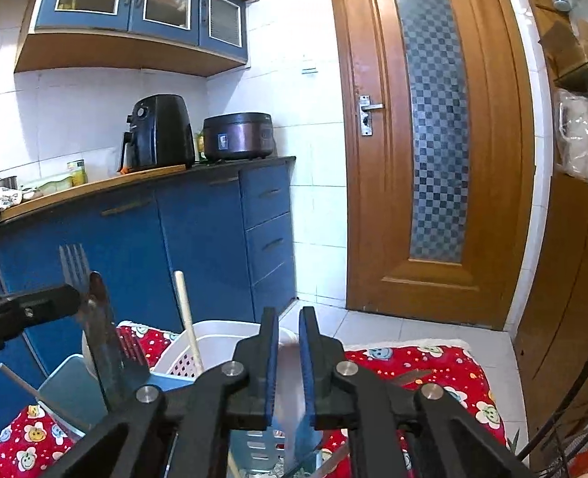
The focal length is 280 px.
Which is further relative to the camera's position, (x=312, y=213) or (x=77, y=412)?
(x=312, y=213)

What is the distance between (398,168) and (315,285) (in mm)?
757

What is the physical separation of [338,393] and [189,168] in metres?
0.842

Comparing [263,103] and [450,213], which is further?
[263,103]

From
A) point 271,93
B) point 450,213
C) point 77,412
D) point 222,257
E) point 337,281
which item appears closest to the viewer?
point 77,412

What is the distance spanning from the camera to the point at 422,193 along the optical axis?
1.107 metres

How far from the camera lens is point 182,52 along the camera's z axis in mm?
943

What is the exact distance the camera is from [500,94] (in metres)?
0.806

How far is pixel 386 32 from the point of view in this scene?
36.36 inches

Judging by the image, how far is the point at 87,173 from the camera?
86.6cm

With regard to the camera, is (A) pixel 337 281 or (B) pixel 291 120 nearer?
(B) pixel 291 120

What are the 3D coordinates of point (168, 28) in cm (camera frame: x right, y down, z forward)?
(-48.3, -82.9, 77.9)

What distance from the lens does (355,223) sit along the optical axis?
1275 mm

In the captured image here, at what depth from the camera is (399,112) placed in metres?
1.035

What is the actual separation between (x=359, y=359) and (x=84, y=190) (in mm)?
618

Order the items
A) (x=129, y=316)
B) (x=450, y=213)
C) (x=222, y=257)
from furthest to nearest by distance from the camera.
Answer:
(x=450, y=213) → (x=222, y=257) → (x=129, y=316)

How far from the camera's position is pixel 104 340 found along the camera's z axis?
14.4 centimetres

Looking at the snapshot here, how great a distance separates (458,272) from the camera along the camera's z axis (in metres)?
1.117

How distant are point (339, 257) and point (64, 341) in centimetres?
122.7

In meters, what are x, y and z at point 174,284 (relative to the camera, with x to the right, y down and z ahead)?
(-0.360, 0.135, 0.779)

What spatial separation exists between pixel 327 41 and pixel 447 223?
1.004 metres

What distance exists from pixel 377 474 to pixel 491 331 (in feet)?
4.884

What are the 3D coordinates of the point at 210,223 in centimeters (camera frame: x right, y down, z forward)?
(-27.8, -5.1, 90.4)
